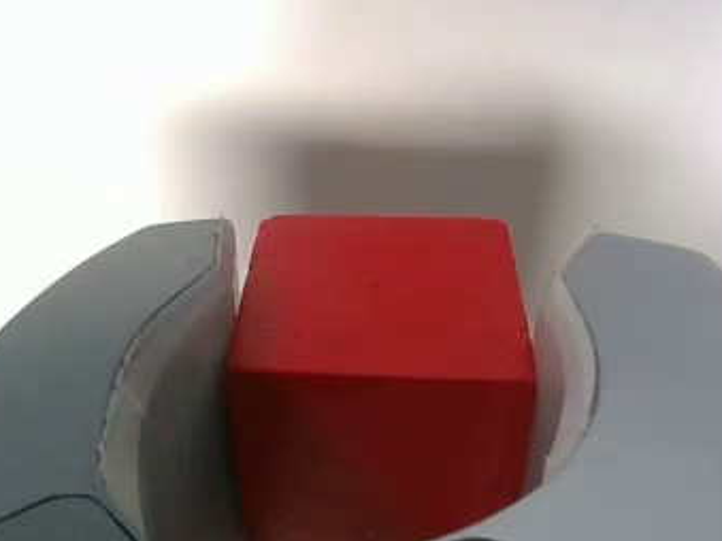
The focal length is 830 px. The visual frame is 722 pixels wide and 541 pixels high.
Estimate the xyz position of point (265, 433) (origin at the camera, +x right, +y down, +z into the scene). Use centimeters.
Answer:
(-1.3, 2.2, 11.2)

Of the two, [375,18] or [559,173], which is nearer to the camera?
[375,18]

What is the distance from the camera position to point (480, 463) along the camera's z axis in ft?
0.37

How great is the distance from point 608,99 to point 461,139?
3.1 cm

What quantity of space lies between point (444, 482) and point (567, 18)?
0.10 metres

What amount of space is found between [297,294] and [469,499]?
37 millimetres

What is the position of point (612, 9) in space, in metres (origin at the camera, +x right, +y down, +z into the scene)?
(0.048, -0.051, 0.173)

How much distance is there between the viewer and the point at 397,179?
19.5 cm

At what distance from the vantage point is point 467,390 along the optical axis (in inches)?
4.20

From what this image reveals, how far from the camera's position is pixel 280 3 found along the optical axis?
0.558 feet

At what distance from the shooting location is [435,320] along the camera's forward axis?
115 mm

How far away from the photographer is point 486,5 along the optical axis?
17.2 centimetres

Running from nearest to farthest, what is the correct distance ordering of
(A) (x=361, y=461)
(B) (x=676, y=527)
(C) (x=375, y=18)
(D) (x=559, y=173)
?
(B) (x=676, y=527)
(A) (x=361, y=461)
(C) (x=375, y=18)
(D) (x=559, y=173)

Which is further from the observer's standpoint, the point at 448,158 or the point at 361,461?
the point at 448,158

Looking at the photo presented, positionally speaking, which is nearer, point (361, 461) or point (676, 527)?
point (676, 527)

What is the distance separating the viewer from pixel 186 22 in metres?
0.17

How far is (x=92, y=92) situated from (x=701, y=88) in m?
0.13

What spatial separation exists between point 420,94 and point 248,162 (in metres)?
0.04

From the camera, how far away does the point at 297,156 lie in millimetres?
191

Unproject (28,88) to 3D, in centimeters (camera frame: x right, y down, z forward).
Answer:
(-7.5, -4.1, 18.0)

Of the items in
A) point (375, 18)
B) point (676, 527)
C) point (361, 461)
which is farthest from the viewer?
point (375, 18)

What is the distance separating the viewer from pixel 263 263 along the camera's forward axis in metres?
0.13
